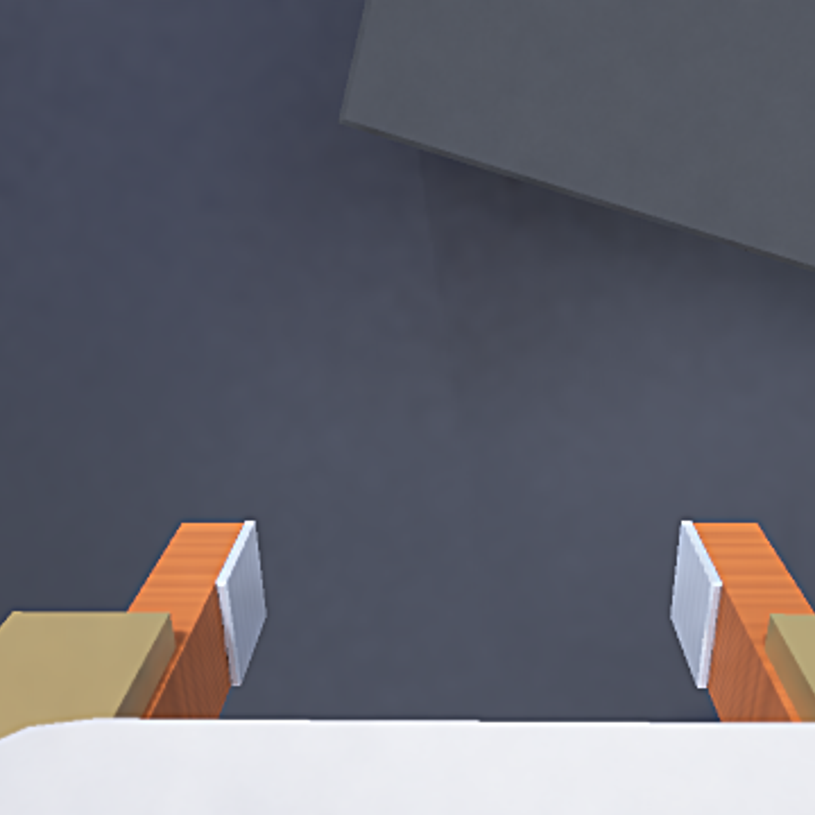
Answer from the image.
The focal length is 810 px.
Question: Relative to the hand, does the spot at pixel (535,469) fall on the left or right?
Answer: I'd say right.

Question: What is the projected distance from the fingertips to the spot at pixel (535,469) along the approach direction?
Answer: The spot at pixel (535,469) is 82 mm ahead.

